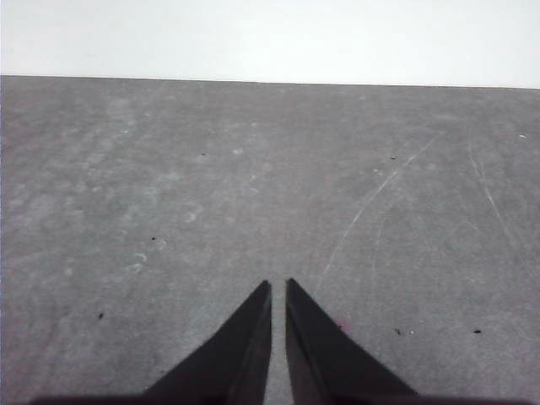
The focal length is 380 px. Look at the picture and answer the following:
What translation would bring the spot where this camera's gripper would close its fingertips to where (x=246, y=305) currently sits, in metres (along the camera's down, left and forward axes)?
(-0.002, 0.009, -0.020)

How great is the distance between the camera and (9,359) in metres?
0.224

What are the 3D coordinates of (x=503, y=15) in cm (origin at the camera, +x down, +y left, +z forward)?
(-30.4, -37.1, 62.2)

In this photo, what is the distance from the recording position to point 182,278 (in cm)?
28.3

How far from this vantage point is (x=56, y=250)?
303 millimetres

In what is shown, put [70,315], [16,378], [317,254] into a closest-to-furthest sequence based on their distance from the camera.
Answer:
[16,378], [70,315], [317,254]

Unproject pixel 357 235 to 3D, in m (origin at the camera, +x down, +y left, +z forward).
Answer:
(0.030, -0.070, 0.331)

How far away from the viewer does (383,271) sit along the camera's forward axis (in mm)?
297

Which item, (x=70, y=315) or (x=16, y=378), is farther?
(x=70, y=315)

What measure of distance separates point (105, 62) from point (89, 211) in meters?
0.421

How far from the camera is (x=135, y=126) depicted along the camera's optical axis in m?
0.507

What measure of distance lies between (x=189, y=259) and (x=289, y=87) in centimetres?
45.9

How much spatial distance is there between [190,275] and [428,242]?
20.0 centimetres

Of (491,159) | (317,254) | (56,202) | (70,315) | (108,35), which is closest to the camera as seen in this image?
(70,315)

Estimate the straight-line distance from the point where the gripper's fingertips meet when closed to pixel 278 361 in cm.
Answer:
12.5

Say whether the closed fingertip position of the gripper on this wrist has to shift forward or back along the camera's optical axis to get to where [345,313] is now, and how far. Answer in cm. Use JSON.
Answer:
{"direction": "forward", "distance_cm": 13.8}

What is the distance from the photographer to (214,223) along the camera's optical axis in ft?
1.115

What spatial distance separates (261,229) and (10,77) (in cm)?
61.5

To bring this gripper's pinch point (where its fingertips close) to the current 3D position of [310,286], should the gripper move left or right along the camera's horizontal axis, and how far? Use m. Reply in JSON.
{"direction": "right", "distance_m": 0.024}

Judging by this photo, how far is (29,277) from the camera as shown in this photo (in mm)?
278

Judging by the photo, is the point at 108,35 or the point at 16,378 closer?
the point at 16,378

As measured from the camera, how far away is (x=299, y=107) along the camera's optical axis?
0.590 meters

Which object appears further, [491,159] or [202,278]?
[491,159]

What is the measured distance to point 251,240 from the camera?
0.322 meters

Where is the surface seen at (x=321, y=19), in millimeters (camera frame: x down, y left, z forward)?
(-298, -74, 626)

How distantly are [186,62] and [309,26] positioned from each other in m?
0.218

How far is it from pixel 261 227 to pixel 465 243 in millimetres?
176
